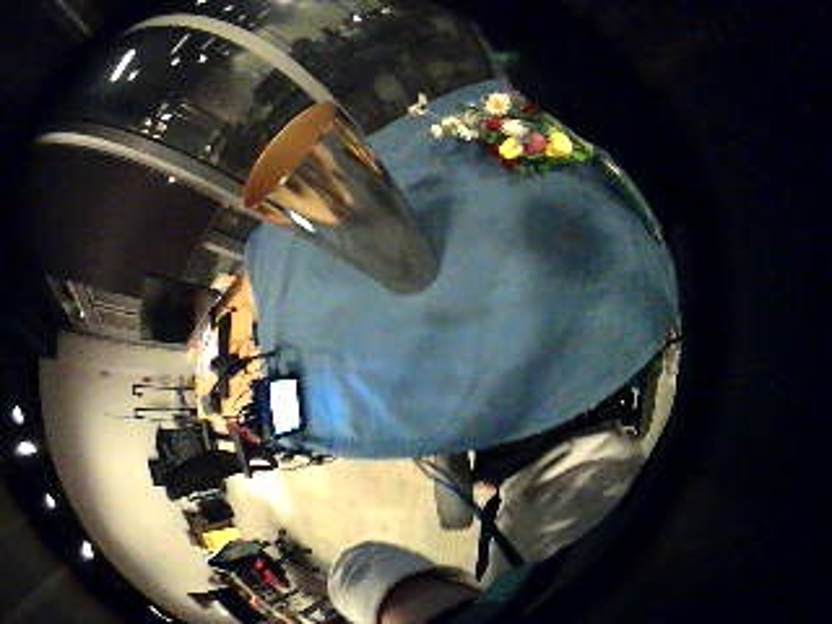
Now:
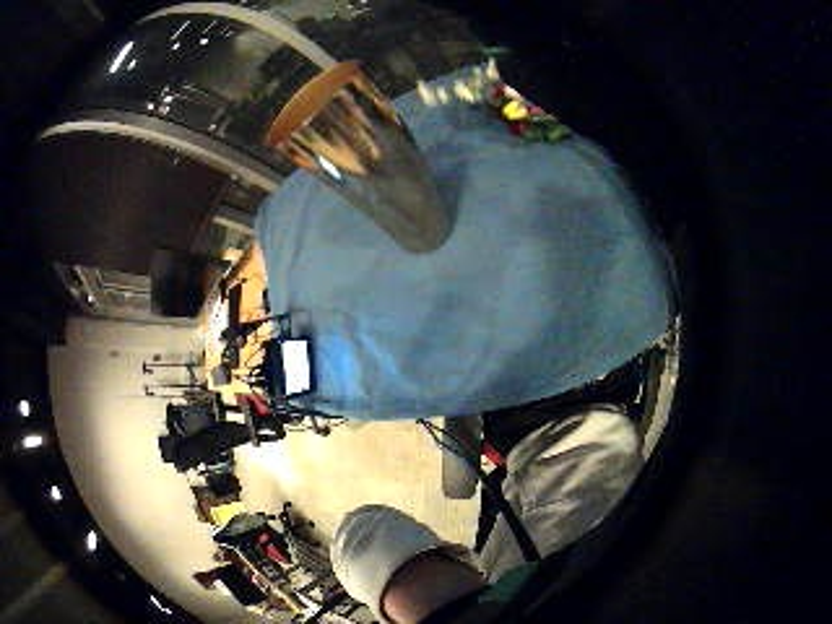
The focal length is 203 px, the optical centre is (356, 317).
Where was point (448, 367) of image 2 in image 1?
[436, 410]
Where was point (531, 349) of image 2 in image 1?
[521, 389]
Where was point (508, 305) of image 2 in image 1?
[496, 346]
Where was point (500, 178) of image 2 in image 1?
[487, 212]
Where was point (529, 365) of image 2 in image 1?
[518, 405]
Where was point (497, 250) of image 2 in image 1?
[485, 290]
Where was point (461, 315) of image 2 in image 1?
[448, 358]
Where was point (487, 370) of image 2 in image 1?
[476, 411]
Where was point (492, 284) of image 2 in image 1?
[480, 326]
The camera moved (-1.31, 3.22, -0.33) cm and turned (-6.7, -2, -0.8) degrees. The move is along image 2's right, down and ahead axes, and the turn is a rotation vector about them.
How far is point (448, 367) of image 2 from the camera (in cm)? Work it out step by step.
Match in image 1: (436, 410)
Lens distortion: too large to triangulate
Depth by eye: about 30.2 cm
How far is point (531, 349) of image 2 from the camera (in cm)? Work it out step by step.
Match in image 1: (521, 389)
Lens distortion: too large to triangulate
Depth by eye: about 22.6 cm
